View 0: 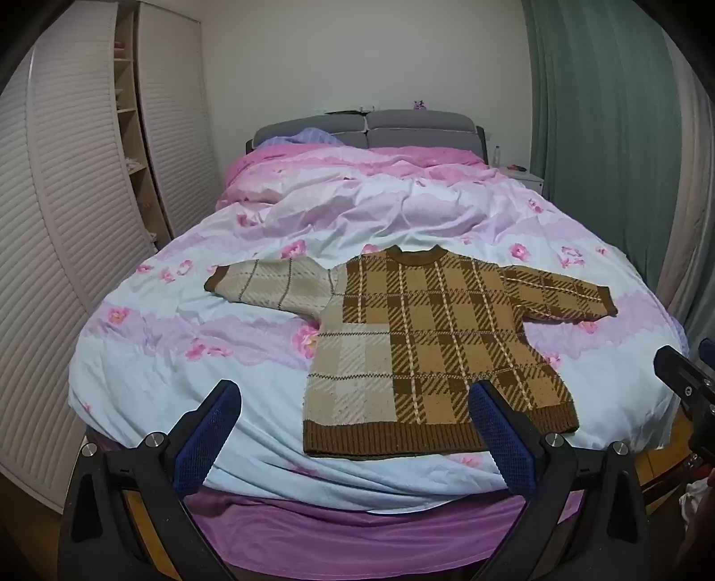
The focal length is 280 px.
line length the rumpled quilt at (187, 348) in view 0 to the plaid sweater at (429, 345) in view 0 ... 0.43m
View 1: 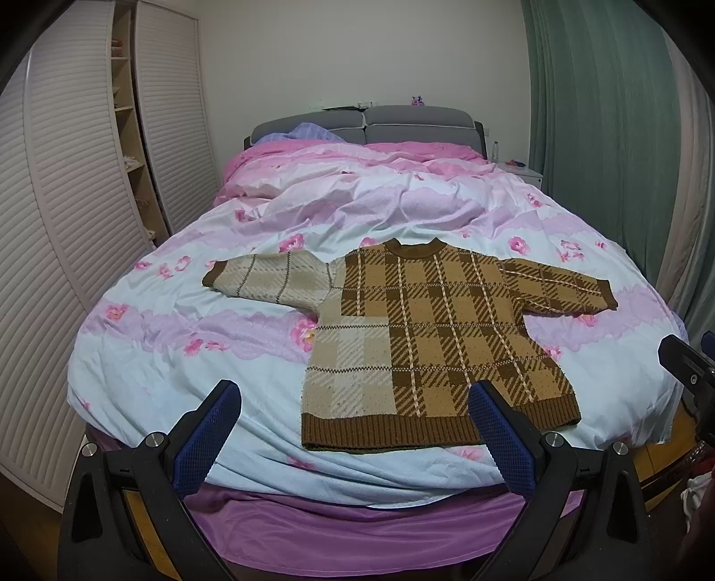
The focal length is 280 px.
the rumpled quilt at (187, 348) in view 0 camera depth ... 0.44m
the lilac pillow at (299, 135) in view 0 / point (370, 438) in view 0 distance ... 1.72m
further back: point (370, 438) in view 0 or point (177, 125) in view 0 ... point (177, 125) in view 0
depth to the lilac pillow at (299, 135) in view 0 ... 1.47m
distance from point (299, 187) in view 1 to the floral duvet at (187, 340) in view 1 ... 0.55m
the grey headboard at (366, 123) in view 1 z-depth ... 1.79m
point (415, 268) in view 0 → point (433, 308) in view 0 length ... 0.11m
